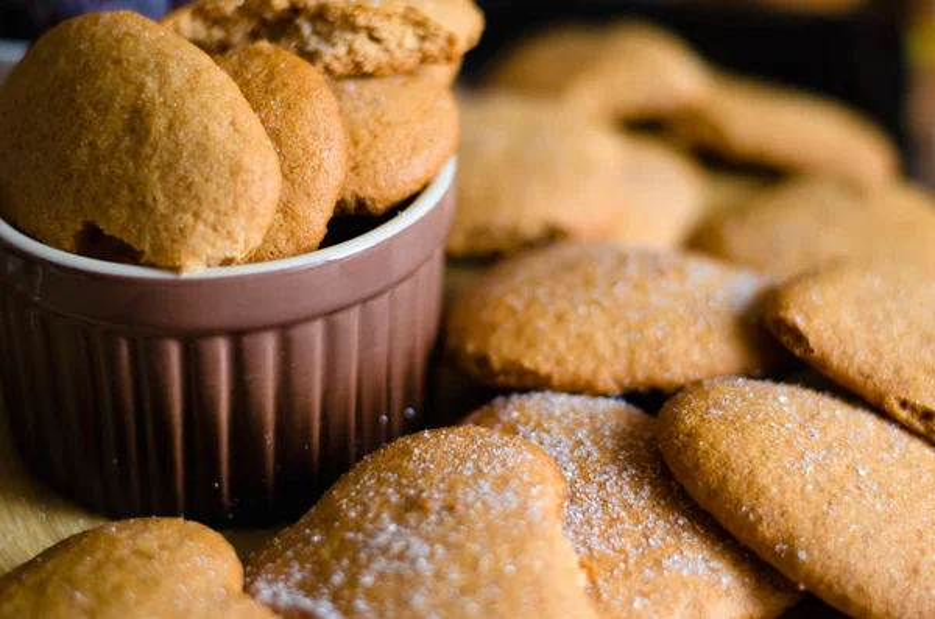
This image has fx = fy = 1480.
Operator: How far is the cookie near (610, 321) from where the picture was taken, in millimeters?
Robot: It's roughly 286 millimetres from the lens.
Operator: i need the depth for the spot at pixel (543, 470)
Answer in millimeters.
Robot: That's 251 millimetres.
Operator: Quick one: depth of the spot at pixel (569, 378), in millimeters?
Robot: Maybe 281 millimetres.
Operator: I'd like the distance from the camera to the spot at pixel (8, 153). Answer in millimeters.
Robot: Roughly 252 millimetres from the viewpoint.
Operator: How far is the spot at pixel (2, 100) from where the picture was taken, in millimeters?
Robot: Looks like 259 millimetres.
